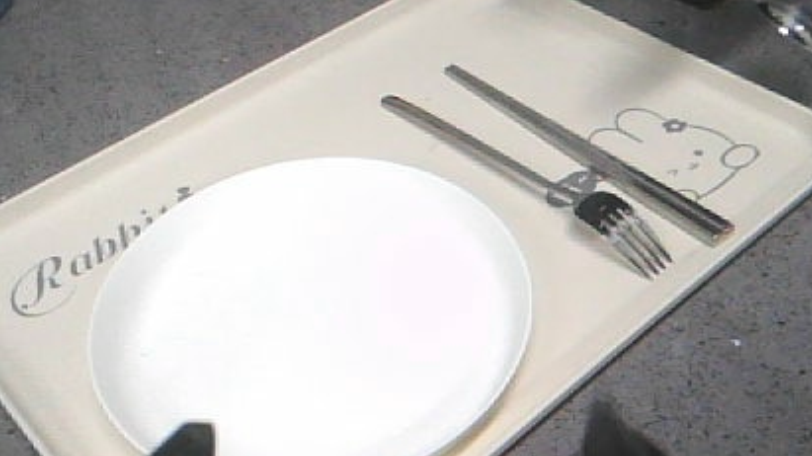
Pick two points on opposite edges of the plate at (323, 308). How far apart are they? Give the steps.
True size ≈ 18.0 cm
Opposite edges: (91, 328), (530, 328)
Apparent size = 530 - 91 = 439 px
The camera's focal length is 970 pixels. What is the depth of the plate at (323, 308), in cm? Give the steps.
Distance = focal length · true size / apparent size = 970 · 18.0 / 439 = 39.8 cm
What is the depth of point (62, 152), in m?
0.519
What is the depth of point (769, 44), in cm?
54.0
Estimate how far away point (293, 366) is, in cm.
39.9
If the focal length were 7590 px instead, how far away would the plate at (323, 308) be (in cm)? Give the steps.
Distance = focal length · true size / apparent size = 7590 · 18.0 / 439 = 311.2 cm
